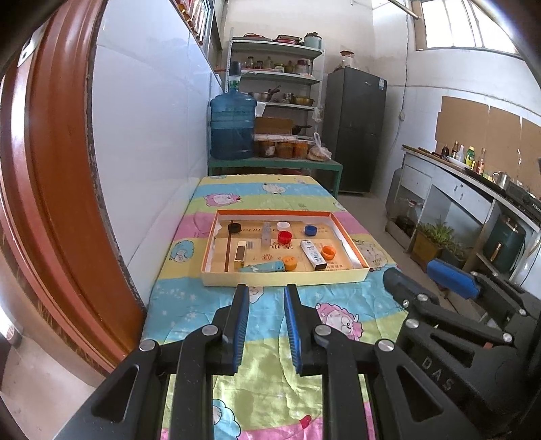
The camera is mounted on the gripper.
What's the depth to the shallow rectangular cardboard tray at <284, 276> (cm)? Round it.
33
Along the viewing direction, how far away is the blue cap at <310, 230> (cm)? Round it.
50
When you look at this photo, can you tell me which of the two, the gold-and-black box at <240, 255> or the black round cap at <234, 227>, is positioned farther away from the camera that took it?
black round cap
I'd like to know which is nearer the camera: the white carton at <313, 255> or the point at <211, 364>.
point at <211, 364>
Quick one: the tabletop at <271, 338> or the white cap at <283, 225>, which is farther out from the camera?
white cap
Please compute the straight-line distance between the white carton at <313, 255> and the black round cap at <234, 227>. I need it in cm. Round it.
19
